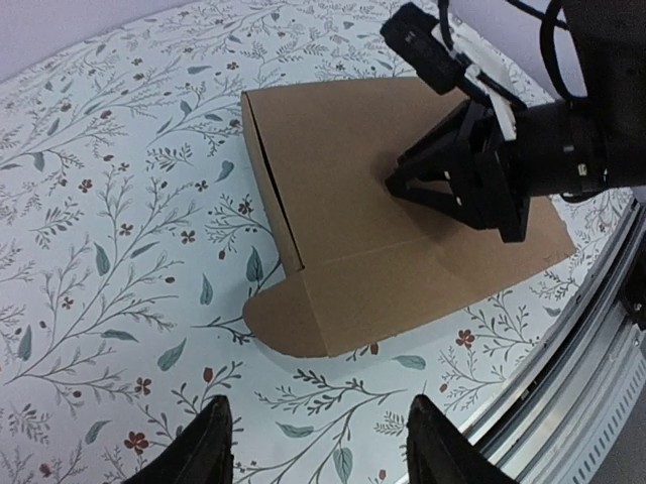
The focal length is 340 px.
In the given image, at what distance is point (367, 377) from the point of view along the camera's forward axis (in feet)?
0.835

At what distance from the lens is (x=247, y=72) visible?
1.301 ft

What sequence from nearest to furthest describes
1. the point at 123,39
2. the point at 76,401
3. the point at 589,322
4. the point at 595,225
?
the point at 76,401, the point at 589,322, the point at 595,225, the point at 123,39

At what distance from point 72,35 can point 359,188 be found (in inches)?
21.19

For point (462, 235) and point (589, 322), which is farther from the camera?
point (589, 322)

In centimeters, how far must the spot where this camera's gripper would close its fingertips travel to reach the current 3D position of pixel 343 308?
11.9

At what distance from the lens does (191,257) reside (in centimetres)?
28.0

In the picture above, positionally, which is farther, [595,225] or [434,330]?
[595,225]

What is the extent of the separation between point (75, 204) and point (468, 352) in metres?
0.401

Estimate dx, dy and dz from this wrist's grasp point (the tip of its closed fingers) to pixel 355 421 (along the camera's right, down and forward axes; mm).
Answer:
(27, 90, 145)

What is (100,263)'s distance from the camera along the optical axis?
26.4cm

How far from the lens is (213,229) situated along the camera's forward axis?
295mm

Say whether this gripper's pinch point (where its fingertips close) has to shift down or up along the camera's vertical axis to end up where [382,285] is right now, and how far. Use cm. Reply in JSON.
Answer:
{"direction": "up", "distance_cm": 2.1}

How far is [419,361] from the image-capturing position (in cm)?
26.5

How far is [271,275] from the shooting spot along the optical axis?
28.3 centimetres

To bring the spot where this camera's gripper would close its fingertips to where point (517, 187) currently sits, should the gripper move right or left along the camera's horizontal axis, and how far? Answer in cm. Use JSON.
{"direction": "right", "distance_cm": 11.6}

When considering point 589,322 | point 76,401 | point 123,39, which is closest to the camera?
point 76,401

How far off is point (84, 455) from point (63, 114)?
1.269 feet

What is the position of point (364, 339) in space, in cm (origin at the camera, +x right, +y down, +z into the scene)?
(2.8, 6.3, 20.4)

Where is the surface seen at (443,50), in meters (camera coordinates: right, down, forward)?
(0.067, -0.100, 0.159)

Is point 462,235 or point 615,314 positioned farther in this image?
point 615,314

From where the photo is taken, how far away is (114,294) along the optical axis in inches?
10.02

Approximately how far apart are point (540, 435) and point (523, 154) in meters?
0.260

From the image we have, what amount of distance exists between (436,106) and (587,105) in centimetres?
18.8

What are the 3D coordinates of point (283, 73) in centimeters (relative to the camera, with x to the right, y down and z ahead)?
(-4.7, -20.9, 40.3)

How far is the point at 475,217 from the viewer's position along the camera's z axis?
0.202 meters

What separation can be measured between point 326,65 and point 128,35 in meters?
0.321
